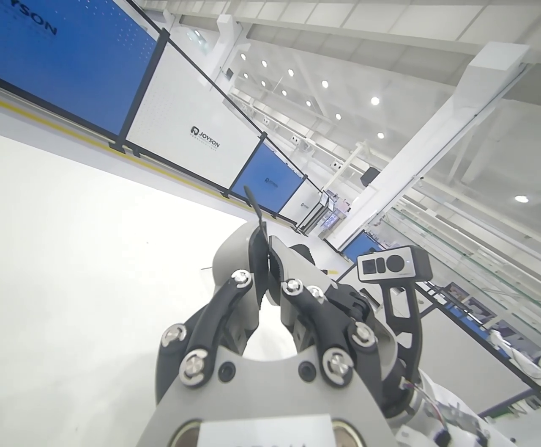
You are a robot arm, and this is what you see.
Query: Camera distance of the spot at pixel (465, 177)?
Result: 3.19m.
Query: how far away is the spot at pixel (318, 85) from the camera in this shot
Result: 4.06m.
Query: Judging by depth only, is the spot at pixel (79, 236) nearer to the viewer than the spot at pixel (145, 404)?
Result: No.
